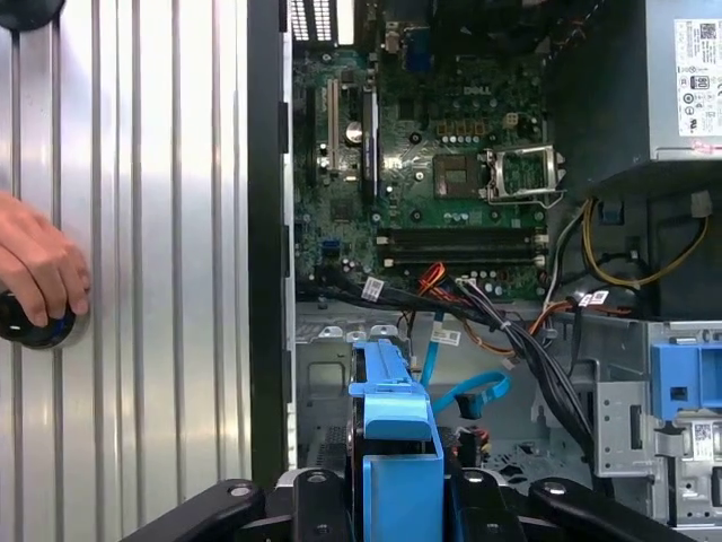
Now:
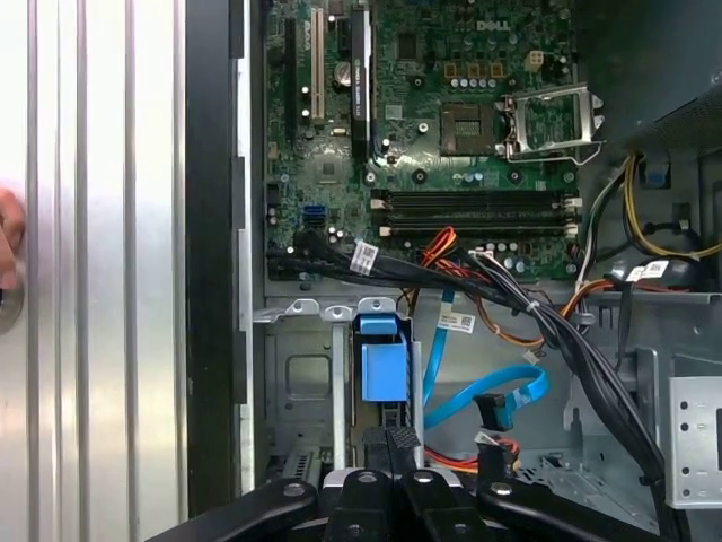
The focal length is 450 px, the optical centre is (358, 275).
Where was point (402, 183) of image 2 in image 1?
[402, 221]
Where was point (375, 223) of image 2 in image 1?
[380, 254]
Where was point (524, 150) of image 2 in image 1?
[501, 195]
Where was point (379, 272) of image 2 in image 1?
[384, 299]
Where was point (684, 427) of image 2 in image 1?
[606, 418]
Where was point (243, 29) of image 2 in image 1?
[287, 132]
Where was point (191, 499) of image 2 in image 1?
[253, 470]
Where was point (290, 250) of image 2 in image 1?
[311, 277]
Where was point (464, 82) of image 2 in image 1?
[453, 139]
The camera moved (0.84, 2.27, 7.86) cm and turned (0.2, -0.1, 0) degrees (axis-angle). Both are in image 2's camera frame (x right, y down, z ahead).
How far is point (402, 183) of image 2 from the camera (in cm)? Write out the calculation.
In image 1: (402, 221)
Lens distortion: small
With the camera's turn undone = (402, 221) rotated by (-0.2, 0.1, 0) degrees = (403, 223)
Parallax in y = 223 - 183 = 40 px
Pixels from centre = 223 - 275 = -52 px
Depth = (focal length · move down - pixels from centre · move ahead) / parallax = (450 · 2.27 - (-52) · 7.86) / 40 = (1021.5 - (-408.72)) / 40 = 1430.22 / 40 = 35.8 cm
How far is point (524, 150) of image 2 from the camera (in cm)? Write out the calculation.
In image 1: (501, 195)
Lens distortion: small
With the camera's turn undone = (501, 195) rotated by (-0.2, 0.1, 0) degrees = (502, 197)
Parallax in y = 197 - 150 = 47 px
Pixels from centre = 197 - 275 = -78 px
Depth = (focal length · move down - pixels from centre · move ahead) / parallax = (450 · 2.27 - (-78) · 7.86) / 47 = (1021.5 - (-613.08)) / 47 = 1634.58 / 47 = 34.8 cm
